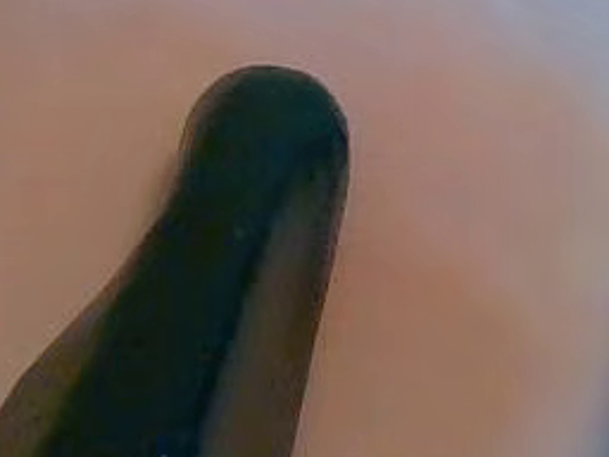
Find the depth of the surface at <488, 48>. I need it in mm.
About 157 mm.
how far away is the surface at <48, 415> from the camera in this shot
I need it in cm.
About 6.8 cm.
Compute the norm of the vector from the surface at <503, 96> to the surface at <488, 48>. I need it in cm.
About 0.9 cm.
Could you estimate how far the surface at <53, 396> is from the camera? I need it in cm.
About 6.9 cm.
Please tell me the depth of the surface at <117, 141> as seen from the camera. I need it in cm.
About 11.6 cm.
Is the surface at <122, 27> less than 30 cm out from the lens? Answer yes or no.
Yes.
